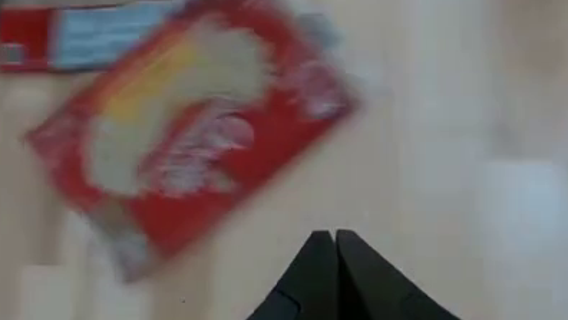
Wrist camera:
How far off is the spot at (x=472, y=81) from whoever took this picture in mm? A rough figure will do.
Answer:
237
Compared to the spot at (x=562, y=280), how much farther from the lens is the spot at (x=48, y=177) in mm? A rough figure will do.
Answer:
80
Where along the depth axis is the spot at (x=296, y=148), counting from the camera in mm? A rough figure will do.
Answer:
251
Judging from the image, how far is the spot at (x=32, y=32) from the spot at (x=48, y=177) in mm? A rough figure will do.
Answer:
103
quick q: the spot at (x=237, y=25) under 180 mm from the cam? Return a boolean.
Answer:
false
How far does the camera sit from the spot at (x=72, y=223) in mm? A rough figure will do.
Answer:
274
Let me know the depth of the spot at (x=32, y=32). Measure in mm. A rough figure will do.
Answer:
314
